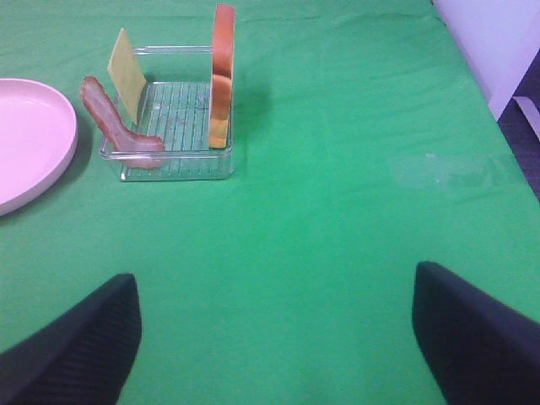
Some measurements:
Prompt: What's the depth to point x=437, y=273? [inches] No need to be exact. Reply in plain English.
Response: Judging by eye, point x=437, y=273 is 4 inches from the camera.

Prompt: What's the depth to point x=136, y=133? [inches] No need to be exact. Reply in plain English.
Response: Judging by eye, point x=136, y=133 is 19 inches from the camera.

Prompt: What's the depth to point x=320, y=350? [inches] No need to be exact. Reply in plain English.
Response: Judging by eye, point x=320, y=350 is 13 inches from the camera.

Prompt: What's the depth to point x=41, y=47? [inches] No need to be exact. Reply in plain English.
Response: Judging by eye, point x=41, y=47 is 23 inches from the camera.

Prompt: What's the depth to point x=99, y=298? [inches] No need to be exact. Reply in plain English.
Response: Judging by eye, point x=99, y=298 is 4 inches from the camera.

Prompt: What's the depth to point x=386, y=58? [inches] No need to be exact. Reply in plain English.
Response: Judging by eye, point x=386, y=58 is 24 inches from the camera.

